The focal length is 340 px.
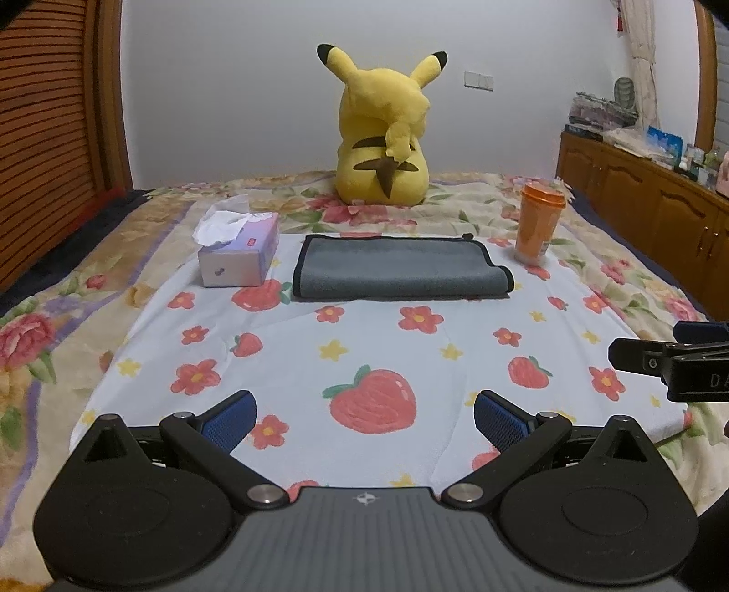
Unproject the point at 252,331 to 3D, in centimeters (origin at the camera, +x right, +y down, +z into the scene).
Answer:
(-13.2, 1.8, 37.1)

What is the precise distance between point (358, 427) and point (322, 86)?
5.630 feet

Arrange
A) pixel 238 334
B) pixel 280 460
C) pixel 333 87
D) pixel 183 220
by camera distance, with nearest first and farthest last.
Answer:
pixel 280 460
pixel 238 334
pixel 183 220
pixel 333 87

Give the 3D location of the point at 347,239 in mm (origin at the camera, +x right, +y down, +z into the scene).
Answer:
(-36, -131, 573)

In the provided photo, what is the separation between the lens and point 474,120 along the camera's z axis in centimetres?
158.6

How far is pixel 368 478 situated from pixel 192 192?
0.938 metres

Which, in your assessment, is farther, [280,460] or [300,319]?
[300,319]

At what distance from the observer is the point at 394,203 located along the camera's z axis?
31.12 inches

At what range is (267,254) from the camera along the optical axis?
1.536 ft

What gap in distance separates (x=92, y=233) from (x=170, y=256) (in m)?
0.262

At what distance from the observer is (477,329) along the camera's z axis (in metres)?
0.394

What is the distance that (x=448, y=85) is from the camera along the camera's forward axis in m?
1.464

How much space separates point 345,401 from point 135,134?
2.019 meters

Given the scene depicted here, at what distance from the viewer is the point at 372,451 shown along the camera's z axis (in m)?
0.256

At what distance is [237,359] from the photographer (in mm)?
333

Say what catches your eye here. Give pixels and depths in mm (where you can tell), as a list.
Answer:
- white strawberry-print cloth (364, 346): 360 mm
- yellow plush toy (384, 132): 715 mm
- wooden headboard (50, 132)
- orange cup (539, 223): 503 mm
- grey towel (400, 269): 473 mm
- tissue box (239, 255): 425 mm

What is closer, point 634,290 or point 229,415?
point 229,415

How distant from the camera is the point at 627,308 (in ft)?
1.572
